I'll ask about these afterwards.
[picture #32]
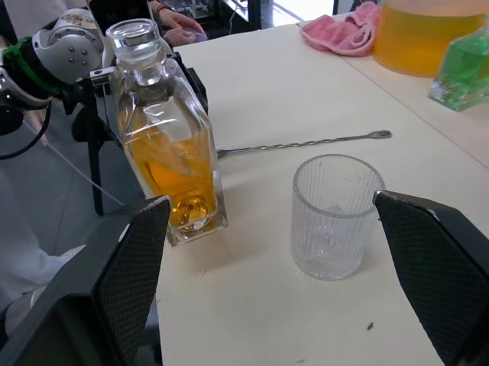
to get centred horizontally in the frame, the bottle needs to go right.
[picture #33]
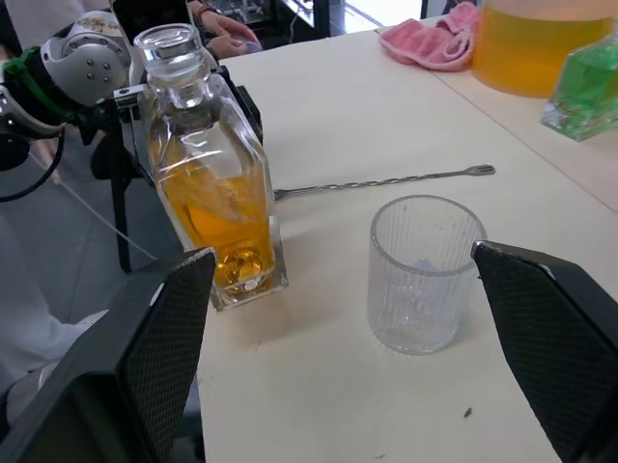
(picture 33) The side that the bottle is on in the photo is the left.
